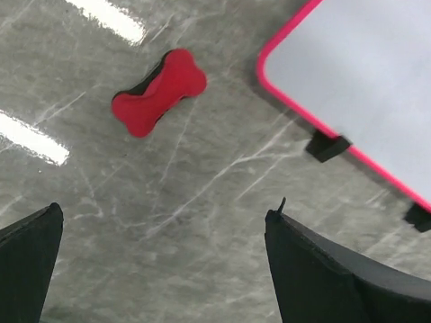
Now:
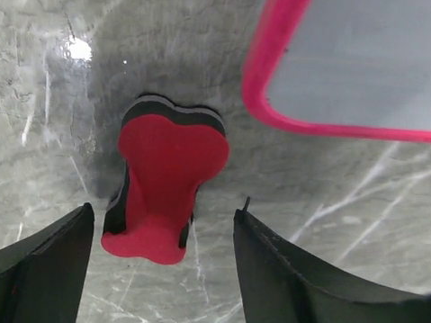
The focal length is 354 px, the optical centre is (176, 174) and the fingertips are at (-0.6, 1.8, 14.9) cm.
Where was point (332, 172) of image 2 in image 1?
[253, 136]
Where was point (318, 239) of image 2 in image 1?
[233, 178]
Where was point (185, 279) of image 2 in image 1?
[151, 181]
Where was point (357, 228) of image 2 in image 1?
[252, 177]
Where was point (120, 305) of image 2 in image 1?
[94, 190]
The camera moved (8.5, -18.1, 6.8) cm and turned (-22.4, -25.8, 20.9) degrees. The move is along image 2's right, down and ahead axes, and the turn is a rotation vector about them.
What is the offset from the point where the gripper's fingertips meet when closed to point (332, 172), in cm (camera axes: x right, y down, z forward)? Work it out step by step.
Same point in image 1: (253, 136)
Lens distortion: small
Corrected for the turn = (253, 136) rotated by (22.4, 25.8, -20.9) degrees = (423, -125)
Shift in y = -125 - 172 = -297 px
Pixels from centre = -125 - 174 = -299 px
Depth = (focal length * move down - pixels from centre * move ahead) / shift = (354 * (-18.1) - (-299) * 6.8) / (-297) = (-6407.4 - (-2033.2)) / (-297) = -4374.2 / (-297) = 14.7 cm
Right of the camera = (x - centre x) * depth / focal length = (332 - 176) * 14.7 / 354 = 6.5 cm
Down from the camera = (y - centre y) * depth / focal length = (172 - 174) * 14.7 / 354 = -0.1 cm
From the fingertips = (right, down, depth) - fingertips = (6.5, -0.1, 14.7) - (-0.6, 1.8, 14.9) = (7.1, -1.9, -0.2) cm
Would closing now pinch that exact spot? no
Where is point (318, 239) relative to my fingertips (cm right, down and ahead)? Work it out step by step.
Same point in image 1: (233, 178)
Lens distortion: small
Corrected for the turn = (233, 178) rotated by (22.4, 25.8, -20.9) degrees = (404, -46)
Shift in y = -46 - 239 = -285 px
Pixels from centre = -46 - 174 = -220 px
Depth = (focal length * move down - pixels from centre * move ahead) / shift = (354 * (-18.1) - (-220) * 6.8) / (-285) = (-6407.4 - (-1496)) / (-285) = -4911.4 / (-285) = 17.2 cm
Right of the camera = (x - centre x) * depth / focal length = (318 - 176) * 17.2 / 354 = 6.9 cm
Down from the camera = (y - centre y) * depth / focal length = (239 - 174) * 17.2 / 354 = 3.2 cm
From the fingertips = (right, down, depth) - fingertips = (6.9, 3.2, 17.2) - (-0.6, 1.8, 14.9) = (7.5, 1.4, 2.3) cm
Would closing now pinch that exact spot? no
